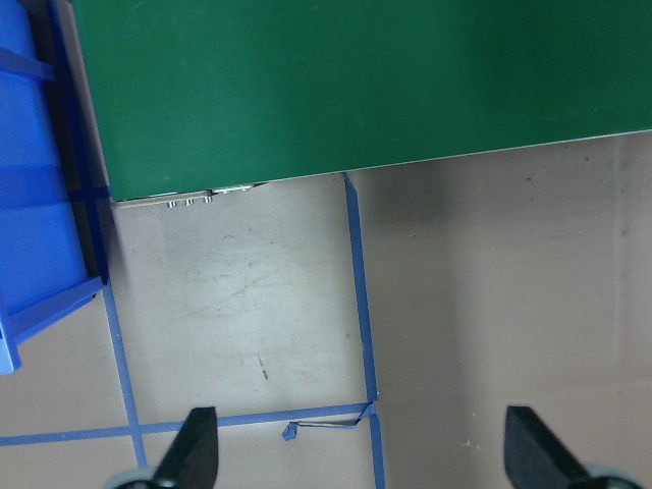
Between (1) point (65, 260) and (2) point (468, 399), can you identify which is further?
(2) point (468, 399)

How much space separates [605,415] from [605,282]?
0.135 metres

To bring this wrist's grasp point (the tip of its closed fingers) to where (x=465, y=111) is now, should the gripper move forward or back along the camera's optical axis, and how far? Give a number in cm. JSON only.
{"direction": "forward", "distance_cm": 18.6}

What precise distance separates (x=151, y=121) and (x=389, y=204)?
210mm

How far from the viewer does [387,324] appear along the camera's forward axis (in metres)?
0.449

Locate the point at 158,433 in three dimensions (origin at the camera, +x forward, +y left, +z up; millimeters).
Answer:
(473, 171, -187)

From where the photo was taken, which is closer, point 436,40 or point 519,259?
point 436,40

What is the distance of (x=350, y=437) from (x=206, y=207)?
10.46 inches

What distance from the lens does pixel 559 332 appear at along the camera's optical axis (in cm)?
44.8

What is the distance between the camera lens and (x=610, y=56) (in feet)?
1.114

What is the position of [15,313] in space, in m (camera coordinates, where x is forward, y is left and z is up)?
(0.328, 0.218, -0.047)

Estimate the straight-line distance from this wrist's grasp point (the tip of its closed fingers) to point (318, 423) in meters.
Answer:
0.330

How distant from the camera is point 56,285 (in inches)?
15.37

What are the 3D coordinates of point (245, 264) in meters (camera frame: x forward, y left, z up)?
(0.441, 0.078, -0.017)

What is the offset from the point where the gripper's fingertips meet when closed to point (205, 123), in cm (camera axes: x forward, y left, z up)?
(19.2, 10.4, 14.9)

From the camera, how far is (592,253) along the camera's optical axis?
1.426ft

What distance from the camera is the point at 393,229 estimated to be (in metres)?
0.433

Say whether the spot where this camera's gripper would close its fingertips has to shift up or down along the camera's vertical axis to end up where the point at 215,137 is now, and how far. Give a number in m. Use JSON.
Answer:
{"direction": "up", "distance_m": 0.139}

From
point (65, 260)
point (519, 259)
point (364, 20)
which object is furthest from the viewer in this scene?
point (519, 259)

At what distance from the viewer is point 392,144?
0.350 metres

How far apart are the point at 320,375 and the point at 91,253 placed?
0.804 ft

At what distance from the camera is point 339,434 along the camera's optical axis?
47.0 centimetres

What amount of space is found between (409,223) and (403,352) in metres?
0.125

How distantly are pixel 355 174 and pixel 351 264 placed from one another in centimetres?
8.3

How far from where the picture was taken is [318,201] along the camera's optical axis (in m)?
0.429

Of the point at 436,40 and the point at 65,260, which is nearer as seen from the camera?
the point at 436,40

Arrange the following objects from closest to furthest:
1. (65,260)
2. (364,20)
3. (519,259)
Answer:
(364,20), (65,260), (519,259)
